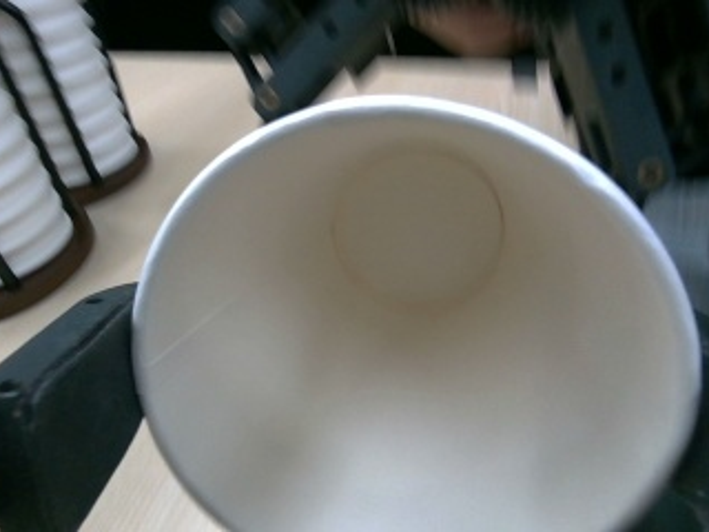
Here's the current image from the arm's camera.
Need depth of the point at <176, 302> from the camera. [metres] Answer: approx. 0.072 metres
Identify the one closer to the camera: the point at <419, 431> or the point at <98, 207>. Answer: the point at <419, 431>
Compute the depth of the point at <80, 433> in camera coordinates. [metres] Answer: approx. 0.059 metres
